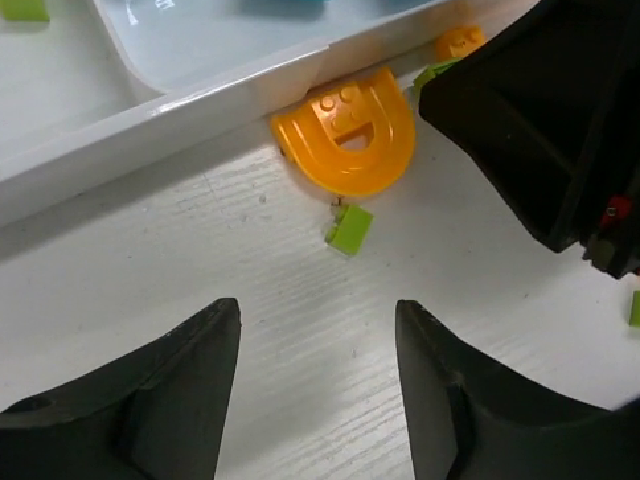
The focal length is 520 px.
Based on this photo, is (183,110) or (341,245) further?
(341,245)

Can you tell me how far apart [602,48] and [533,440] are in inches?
4.04

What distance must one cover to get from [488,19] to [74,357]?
197 mm

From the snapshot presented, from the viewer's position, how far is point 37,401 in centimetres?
7.8

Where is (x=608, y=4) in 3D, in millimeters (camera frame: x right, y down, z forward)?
(61, -50, 107)

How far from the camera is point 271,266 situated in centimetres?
18.2

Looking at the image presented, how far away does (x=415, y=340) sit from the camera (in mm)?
117

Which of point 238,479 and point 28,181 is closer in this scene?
point 28,181

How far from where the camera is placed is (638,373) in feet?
0.69

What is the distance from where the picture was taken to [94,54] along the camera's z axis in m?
0.17

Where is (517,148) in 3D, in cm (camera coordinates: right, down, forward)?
(5.8, -2.7, 14.9)

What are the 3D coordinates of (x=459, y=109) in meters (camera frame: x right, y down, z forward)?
(0.045, -0.042, 0.166)

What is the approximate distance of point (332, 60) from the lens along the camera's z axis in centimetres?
16.6

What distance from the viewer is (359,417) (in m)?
0.18

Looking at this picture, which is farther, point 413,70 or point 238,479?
point 413,70

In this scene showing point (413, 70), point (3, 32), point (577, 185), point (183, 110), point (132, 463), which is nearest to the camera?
point (132, 463)

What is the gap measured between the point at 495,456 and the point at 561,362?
6.48 inches

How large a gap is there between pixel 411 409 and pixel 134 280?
10.1cm

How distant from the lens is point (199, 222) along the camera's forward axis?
17.9cm

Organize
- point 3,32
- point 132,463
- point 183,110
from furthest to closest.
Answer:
point 3,32 → point 183,110 → point 132,463

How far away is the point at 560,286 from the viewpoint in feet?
0.68

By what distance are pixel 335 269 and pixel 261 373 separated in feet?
0.15

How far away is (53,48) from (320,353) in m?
0.13
